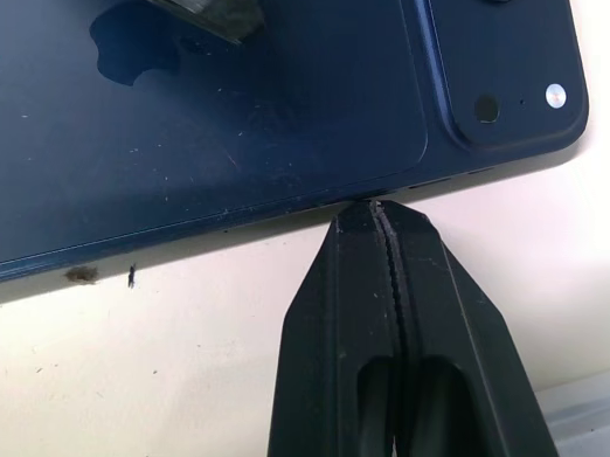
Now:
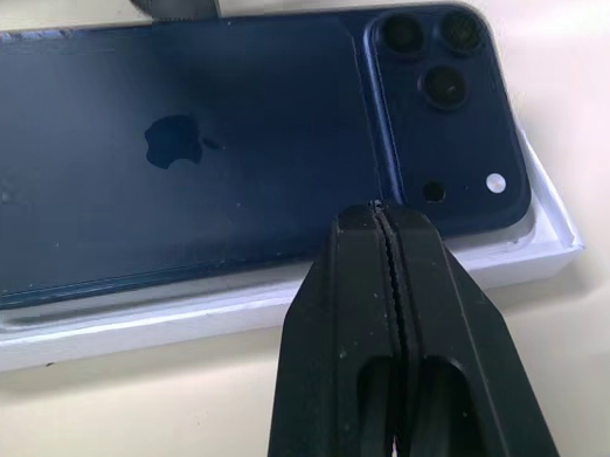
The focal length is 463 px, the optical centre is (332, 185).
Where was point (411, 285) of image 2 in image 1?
on the gripper
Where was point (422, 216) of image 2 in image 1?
on the gripper
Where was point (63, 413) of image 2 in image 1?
out of view
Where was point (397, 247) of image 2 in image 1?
on the gripper
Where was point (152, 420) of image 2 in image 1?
out of view
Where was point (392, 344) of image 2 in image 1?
on the gripper
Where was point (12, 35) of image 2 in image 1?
out of view
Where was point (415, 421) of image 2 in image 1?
on the gripper
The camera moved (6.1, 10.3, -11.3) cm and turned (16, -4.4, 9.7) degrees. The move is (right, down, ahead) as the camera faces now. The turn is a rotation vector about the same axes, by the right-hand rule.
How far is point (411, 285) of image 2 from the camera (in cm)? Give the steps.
In image 1: it moves with the camera, so can't triangulate
Estimated depth ≈ 6.5 cm
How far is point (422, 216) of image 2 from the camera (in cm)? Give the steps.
In image 1: it moves with the camera, so can't triangulate
Estimated depth ≈ 8.3 cm
